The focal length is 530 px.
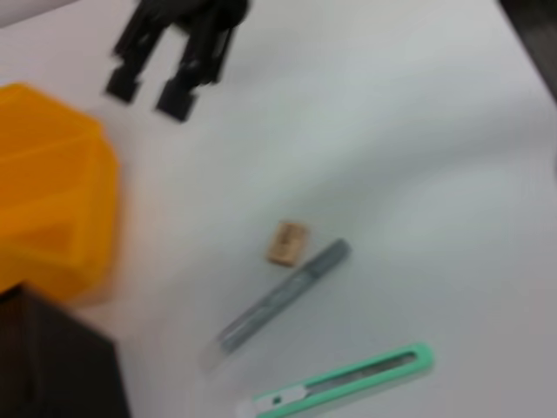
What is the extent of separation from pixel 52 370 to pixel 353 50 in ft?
1.22

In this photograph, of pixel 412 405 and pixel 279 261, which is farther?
pixel 279 261

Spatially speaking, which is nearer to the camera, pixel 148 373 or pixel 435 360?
pixel 435 360

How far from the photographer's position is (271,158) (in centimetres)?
45.9

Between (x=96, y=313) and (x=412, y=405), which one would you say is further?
(x=96, y=313)

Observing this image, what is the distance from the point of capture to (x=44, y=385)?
28.6 cm

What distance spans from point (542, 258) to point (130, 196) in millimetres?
334

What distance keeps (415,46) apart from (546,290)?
9.85 inches

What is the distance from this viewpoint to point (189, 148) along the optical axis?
493mm

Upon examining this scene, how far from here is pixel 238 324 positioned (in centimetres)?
37.0

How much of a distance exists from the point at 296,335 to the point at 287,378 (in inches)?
1.15

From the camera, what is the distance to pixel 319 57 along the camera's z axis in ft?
1.67

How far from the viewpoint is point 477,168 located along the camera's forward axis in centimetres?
39.8

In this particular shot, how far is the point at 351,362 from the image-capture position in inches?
13.65

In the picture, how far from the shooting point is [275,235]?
0.40 m

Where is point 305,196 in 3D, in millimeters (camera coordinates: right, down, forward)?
(26, -12, 427)

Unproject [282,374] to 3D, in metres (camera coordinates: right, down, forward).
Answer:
(0.006, 0.109, 0.355)

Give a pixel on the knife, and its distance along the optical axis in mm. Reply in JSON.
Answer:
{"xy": [349, 381], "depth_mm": 334}
